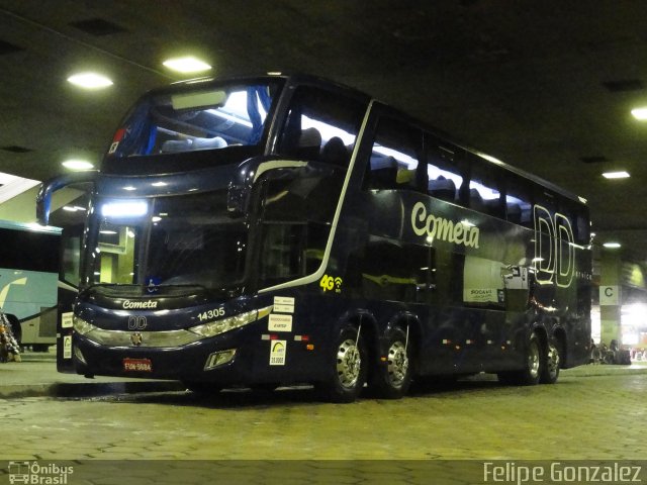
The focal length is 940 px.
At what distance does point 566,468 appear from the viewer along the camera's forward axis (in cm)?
720

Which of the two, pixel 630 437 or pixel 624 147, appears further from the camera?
pixel 624 147

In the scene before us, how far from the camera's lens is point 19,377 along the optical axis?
14289 mm

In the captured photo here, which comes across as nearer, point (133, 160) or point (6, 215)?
point (133, 160)

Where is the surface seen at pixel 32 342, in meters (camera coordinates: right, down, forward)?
(-8.03, 2.75, 26.00)

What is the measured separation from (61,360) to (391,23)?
6750mm

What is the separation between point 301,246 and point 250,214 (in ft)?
3.27

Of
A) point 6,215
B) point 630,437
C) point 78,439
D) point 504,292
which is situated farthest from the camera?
point 6,215

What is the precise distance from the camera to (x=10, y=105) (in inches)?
696

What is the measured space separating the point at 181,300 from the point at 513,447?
4485 mm

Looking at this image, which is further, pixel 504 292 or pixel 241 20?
pixel 504 292

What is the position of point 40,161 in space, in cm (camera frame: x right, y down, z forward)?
(-708, -204, 2356)

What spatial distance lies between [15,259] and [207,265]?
16.1 metres

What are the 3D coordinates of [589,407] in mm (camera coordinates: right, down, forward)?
(3847, 2387, 13586)

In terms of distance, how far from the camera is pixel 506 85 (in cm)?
1547

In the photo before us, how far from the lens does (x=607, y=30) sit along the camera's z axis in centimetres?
1265

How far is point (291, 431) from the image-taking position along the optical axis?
923 centimetres

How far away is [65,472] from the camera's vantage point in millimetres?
6395

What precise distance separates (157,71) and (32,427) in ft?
26.6

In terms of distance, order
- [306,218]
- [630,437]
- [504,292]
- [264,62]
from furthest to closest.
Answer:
1. [504,292]
2. [264,62]
3. [306,218]
4. [630,437]

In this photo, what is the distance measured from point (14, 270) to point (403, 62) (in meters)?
15.2

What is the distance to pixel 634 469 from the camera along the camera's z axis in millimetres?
7246

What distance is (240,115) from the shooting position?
11.9 m
